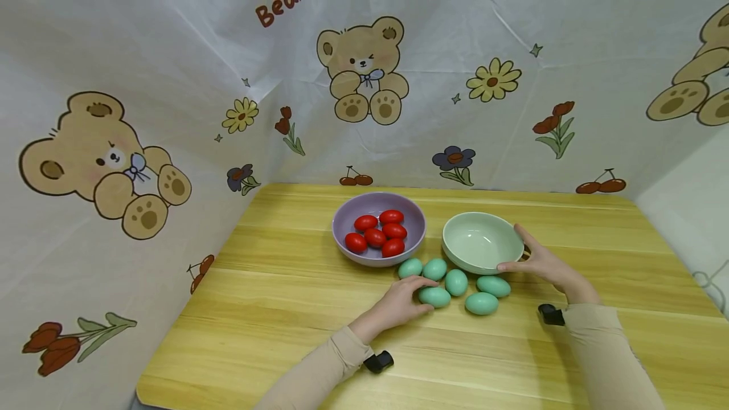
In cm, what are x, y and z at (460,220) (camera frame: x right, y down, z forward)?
(21.4, 3.7, 57.8)

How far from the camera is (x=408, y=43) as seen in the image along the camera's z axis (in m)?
0.49

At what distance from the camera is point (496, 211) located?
659 millimetres

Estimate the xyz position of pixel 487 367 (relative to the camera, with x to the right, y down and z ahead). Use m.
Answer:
(0.205, 0.295, 0.436)

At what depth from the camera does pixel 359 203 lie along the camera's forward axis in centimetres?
63.3

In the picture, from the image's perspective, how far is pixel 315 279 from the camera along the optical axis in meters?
0.58

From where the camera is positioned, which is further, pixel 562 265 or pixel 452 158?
pixel 452 158

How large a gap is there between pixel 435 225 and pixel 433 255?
8.7 cm

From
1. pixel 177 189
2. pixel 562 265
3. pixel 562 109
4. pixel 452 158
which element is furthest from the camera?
pixel 452 158

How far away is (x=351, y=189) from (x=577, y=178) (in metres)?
0.58

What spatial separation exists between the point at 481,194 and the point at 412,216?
0.23 metres

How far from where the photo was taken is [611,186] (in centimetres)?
65.7

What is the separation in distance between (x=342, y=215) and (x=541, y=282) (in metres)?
0.43

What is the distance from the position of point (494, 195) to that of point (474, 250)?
0.764ft

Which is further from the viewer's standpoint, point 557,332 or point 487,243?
point 487,243

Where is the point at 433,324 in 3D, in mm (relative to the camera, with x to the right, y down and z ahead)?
(133, 243, 490)

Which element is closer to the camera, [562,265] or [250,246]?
[562,265]

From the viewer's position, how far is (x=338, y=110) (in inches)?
23.80

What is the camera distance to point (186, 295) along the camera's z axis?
22.07 inches

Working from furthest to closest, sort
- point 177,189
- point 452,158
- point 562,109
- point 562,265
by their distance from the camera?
1. point 452,158
2. point 562,109
3. point 177,189
4. point 562,265

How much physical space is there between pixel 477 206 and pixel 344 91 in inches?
17.41

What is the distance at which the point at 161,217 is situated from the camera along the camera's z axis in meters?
0.45

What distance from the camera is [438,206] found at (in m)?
0.69
